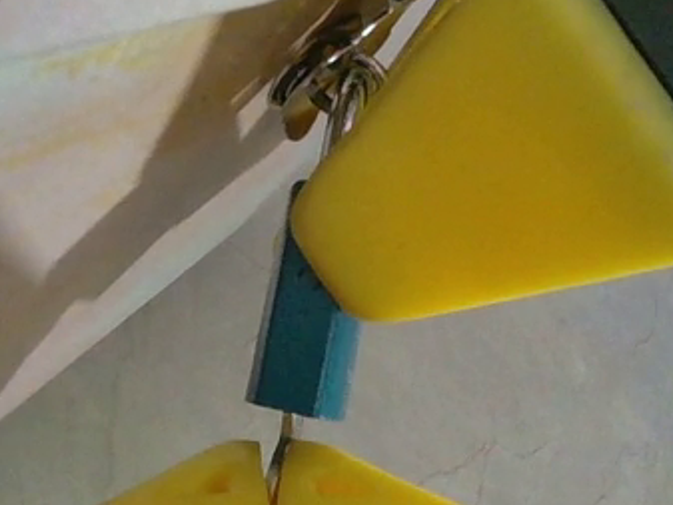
Point column 590, row 406 has a depth from the camera of 0.328 m.
The distance from point column 234, row 468 to point column 590, row 406 is 0.270 m.
A string stretched from point column 470, row 78 to point column 230, row 374 would measure 0.141 m.
From the viewpoint of this photo, point column 230, row 296 is 0.212 m away.
Measured from the camera, point column 496, row 192 is 0.074 m away.
The z-distance from the camera to point column 470, row 78 is 0.071 m.
Of point column 50, row 490 and point column 234, row 468, the one sitting further away is point column 50, row 490.
Point column 230, row 374 appears at a camera distance of 0.199 m.
